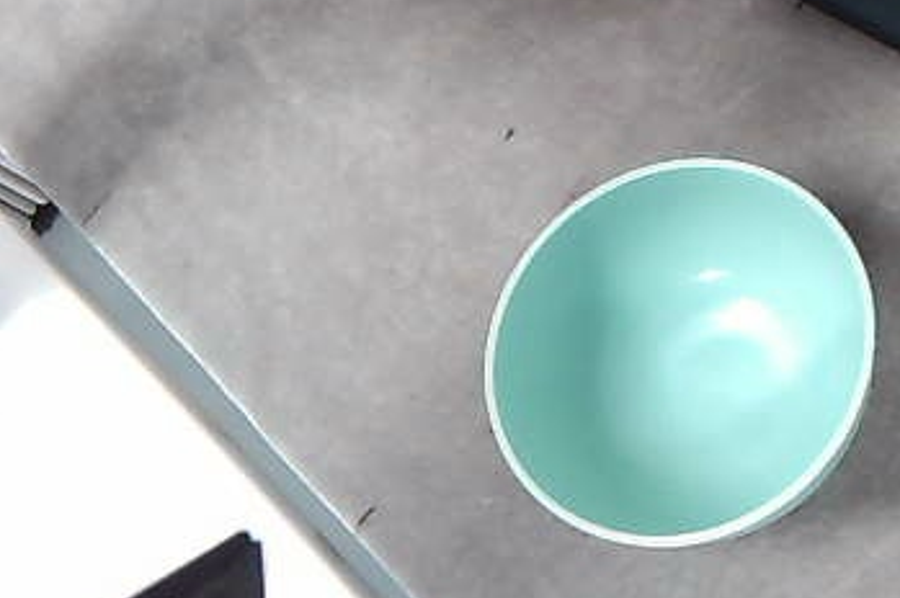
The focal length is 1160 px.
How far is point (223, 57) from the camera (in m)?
0.548
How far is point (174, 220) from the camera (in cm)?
51.8
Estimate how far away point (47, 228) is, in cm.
57.3
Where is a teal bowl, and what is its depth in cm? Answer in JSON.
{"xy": [682, 333], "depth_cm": 39.5}
